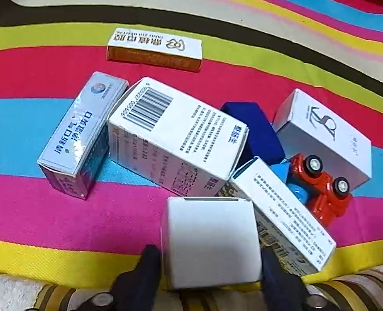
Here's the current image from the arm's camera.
Along the camera's viewing axis, the orange-edged box @ <154, 48> is 0.19 metres out.
The white logo box @ <324, 133> is at a depth of 0.16 metres.
Ranking the blue-white box @ <77, 135> and the red toy car @ <319, 187> by depth, the farther comes out as the red toy car.
